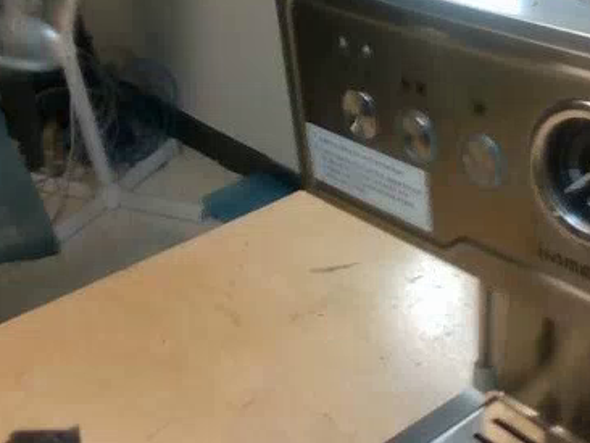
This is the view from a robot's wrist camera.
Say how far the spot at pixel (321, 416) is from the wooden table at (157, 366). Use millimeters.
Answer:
134 millimeters.
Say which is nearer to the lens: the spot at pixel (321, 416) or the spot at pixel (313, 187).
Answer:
The spot at pixel (313, 187).
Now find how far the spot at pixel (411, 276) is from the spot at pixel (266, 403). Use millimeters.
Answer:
177 millimeters.
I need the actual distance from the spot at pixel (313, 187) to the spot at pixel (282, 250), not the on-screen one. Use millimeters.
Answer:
414 millimeters.
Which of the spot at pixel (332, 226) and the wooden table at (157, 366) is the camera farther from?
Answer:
The spot at pixel (332, 226).
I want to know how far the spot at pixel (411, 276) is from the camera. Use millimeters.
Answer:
764 millimeters.
